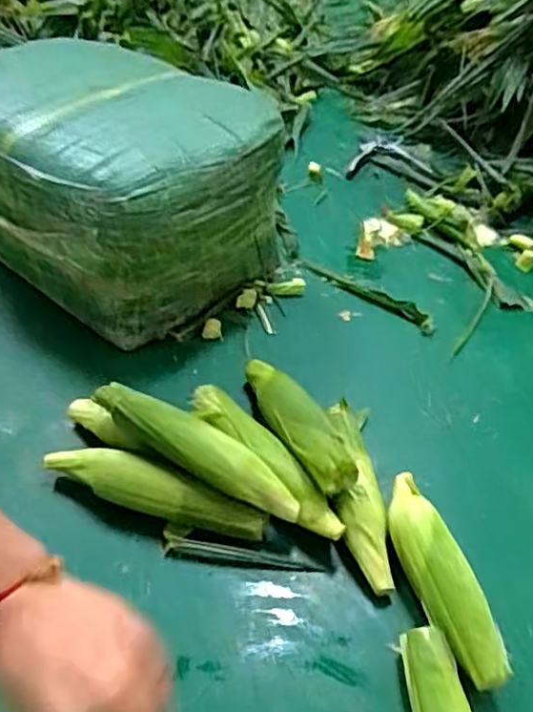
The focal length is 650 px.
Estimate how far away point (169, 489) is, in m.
0.68
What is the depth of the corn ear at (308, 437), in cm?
76.1
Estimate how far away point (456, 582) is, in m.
0.64
